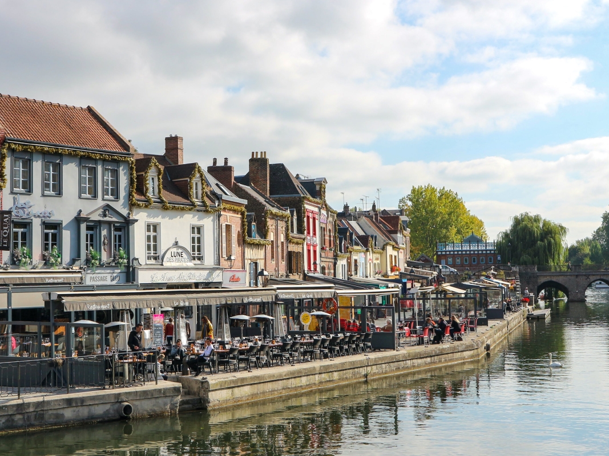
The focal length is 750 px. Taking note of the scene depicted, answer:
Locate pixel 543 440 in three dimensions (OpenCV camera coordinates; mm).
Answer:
(6022, 5376, 19339)

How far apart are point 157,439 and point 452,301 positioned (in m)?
52.9

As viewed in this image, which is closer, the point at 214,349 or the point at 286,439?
the point at 286,439

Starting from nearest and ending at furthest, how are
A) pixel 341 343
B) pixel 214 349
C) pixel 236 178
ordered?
pixel 214 349
pixel 341 343
pixel 236 178

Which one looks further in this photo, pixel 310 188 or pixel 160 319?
pixel 310 188

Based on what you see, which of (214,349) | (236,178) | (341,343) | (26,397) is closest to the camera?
(26,397)

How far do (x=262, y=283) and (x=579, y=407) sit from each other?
2350cm

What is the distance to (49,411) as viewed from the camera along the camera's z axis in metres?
18.5

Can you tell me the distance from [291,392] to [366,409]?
2.70 m

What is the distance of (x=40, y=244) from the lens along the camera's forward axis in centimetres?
3031

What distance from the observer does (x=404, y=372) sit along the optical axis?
1206 inches

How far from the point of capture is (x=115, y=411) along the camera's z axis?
64.2 ft

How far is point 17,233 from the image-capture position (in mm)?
29530

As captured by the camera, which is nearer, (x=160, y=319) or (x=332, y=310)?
(x=160, y=319)

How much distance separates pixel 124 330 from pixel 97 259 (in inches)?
358

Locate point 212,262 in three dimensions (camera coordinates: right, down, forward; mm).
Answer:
(-4797, 1793, 38841)

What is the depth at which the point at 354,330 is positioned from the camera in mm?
34562

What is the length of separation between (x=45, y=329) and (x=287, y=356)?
9487mm

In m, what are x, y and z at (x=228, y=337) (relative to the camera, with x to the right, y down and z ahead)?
(-3.05, 4.38, 29.85)

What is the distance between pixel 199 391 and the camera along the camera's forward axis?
70.7ft

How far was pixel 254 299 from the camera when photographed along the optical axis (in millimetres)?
28644

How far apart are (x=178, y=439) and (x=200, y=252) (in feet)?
65.3

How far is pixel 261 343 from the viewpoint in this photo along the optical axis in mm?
25895
